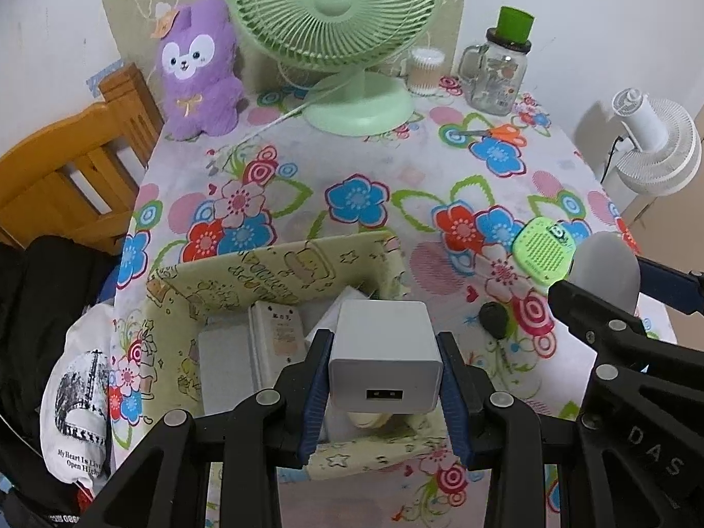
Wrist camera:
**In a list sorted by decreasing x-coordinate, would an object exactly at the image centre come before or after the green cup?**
after

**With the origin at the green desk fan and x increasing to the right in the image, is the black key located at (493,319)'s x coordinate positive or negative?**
positive

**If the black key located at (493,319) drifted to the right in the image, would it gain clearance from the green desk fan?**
yes

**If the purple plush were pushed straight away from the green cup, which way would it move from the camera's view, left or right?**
left

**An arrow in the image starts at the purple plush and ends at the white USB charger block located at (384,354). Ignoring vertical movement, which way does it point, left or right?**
right

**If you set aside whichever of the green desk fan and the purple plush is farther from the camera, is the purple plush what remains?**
no

